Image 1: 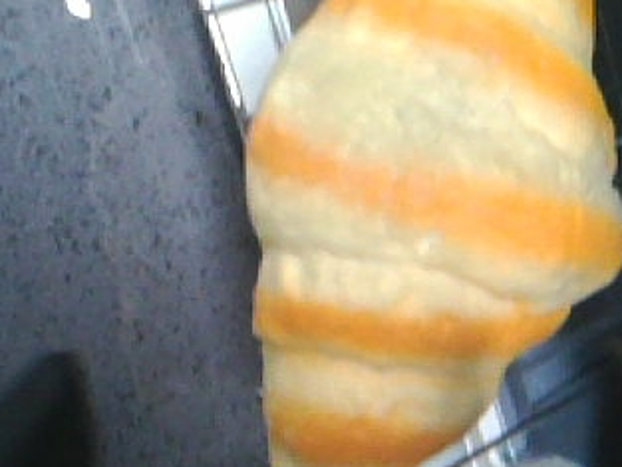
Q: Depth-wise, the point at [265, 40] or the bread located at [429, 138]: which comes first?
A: The bread located at [429, 138]
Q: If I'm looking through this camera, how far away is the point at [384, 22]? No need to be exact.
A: 0.18 m
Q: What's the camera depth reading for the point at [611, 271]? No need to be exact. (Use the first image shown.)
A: 0.19 m
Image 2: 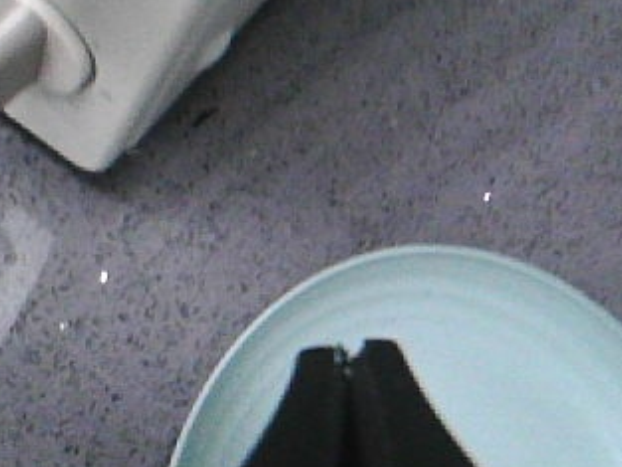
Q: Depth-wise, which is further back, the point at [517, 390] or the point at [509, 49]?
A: The point at [509, 49]
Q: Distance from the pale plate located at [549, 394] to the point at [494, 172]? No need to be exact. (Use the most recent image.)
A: 0.09 m
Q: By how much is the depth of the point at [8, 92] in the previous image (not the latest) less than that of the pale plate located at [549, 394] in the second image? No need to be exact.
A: 0.11 m
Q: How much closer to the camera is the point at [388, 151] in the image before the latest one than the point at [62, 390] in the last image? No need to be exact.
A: 0.13 m
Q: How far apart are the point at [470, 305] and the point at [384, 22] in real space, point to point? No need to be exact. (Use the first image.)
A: 0.06 m
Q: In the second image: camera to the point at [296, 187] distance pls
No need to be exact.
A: 0.35 m
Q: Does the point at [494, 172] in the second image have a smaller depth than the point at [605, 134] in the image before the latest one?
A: No
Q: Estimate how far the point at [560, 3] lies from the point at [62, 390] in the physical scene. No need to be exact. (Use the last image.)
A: 0.28 m
